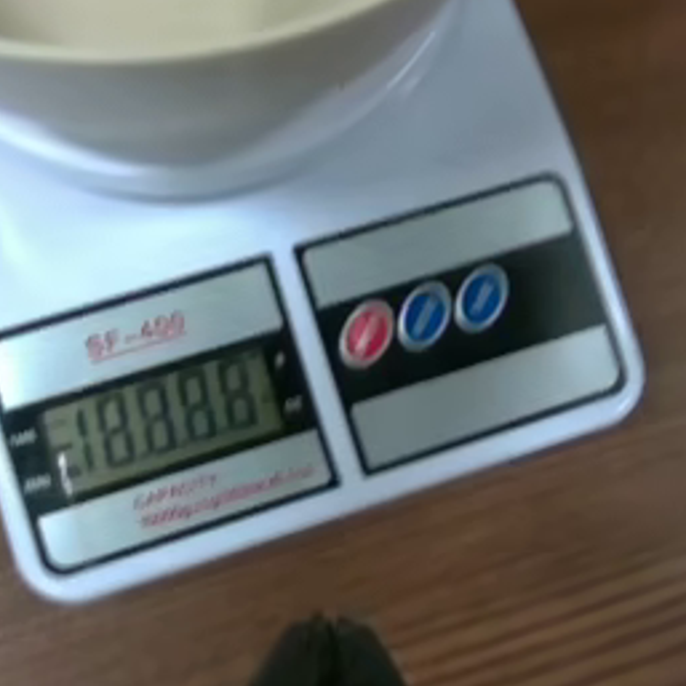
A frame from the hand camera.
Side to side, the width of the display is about 21 mm.
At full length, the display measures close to 51 mm.
